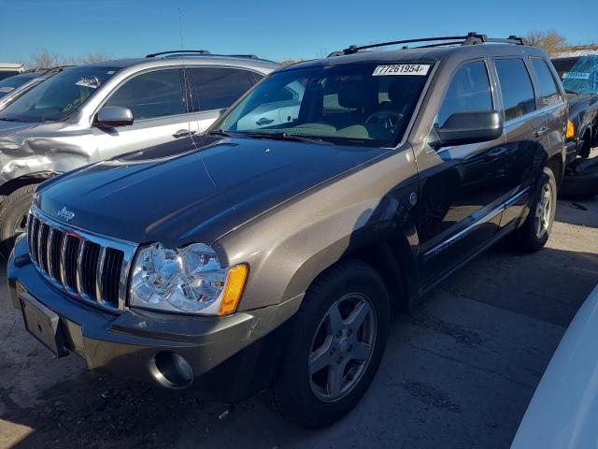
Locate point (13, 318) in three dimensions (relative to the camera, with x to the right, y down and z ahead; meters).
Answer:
(-2.15, 0.71, 3.70)

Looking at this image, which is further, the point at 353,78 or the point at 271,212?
the point at 353,78

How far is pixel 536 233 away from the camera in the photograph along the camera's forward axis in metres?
4.55

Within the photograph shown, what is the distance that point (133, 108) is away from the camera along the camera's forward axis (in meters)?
4.93

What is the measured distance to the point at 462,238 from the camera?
327 cm

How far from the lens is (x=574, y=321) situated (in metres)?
2.01

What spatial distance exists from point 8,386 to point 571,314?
12.2ft

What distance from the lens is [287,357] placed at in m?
2.09

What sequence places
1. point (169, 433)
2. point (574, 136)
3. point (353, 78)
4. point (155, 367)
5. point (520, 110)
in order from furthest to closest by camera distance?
point (574, 136), point (520, 110), point (353, 78), point (169, 433), point (155, 367)

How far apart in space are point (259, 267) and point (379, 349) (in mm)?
1050

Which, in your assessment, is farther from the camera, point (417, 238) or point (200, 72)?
point (200, 72)

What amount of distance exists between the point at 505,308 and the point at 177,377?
2629 millimetres

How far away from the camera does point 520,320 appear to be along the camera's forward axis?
348 centimetres

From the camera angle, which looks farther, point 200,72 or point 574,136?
point 574,136

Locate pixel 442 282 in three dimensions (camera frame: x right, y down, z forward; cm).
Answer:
(93, 37, 318)

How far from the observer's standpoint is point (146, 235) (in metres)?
1.99

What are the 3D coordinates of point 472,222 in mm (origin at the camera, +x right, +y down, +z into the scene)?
(1174, -16, 3338)

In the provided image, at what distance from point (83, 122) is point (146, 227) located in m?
3.02

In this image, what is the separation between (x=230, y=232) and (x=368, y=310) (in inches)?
37.2

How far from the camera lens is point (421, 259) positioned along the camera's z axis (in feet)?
9.32

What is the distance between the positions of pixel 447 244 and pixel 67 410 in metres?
2.38

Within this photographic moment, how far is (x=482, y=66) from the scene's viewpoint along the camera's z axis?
11.5 ft

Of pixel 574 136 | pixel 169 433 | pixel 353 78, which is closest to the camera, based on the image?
pixel 169 433
